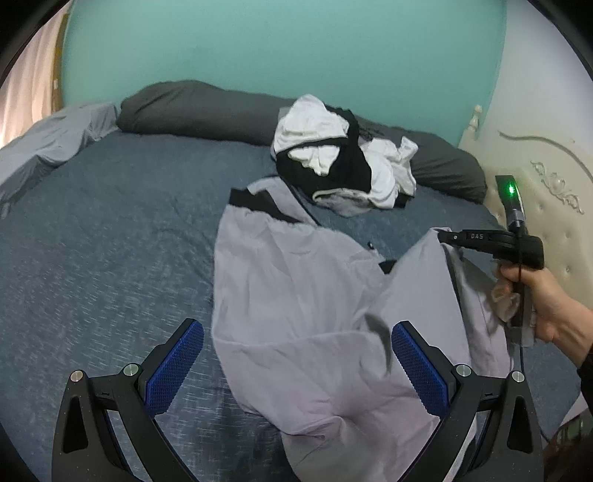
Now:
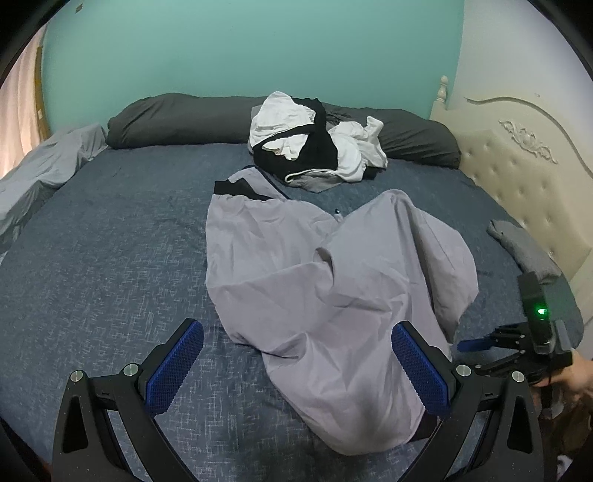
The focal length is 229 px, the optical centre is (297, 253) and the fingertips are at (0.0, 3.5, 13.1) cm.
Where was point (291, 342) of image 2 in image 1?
[320, 426]
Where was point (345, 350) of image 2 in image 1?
[389, 440]
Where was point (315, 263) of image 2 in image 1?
[363, 334]
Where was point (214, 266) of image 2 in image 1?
[224, 307]
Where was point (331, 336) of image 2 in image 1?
[372, 423]
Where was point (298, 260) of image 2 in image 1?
[333, 314]
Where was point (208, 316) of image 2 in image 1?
[211, 373]
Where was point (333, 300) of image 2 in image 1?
[383, 388]
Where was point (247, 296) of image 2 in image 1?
[269, 363]
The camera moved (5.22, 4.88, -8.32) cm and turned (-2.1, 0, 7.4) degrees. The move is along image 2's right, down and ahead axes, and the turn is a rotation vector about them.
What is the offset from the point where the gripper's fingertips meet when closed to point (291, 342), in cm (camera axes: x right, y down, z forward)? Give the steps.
Same point in image 1: (320, 426)
Lens distortion: too large to triangulate
Depth by eye ≈ 26.8 cm
Right of the camera ≈ -0.8 cm
Down from the camera ≈ 11.0 cm
Offset = (right, down, depth) − fingertips = (-0.8, 11.0, 26.8) − (0.0, 3.5, 13.1) = (-0.8, 7.5, 13.7) cm
If I closed now, would that point be between the fingertips? no
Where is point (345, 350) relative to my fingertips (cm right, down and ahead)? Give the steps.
Same point in image 1: (389, 440)
Lens distortion: too large to triangulate
Depth by eye ≈ 23.9 cm
Right of the camera ≈ 5.4 cm
Down from the camera ≈ 11.0 cm
Offset = (right, down, depth) − fingertips = (5.4, 11.0, 23.9) − (0.0, 3.5, 13.1) = (5.4, 7.5, 10.8) cm
If I closed now, would that point be between the fingertips? no
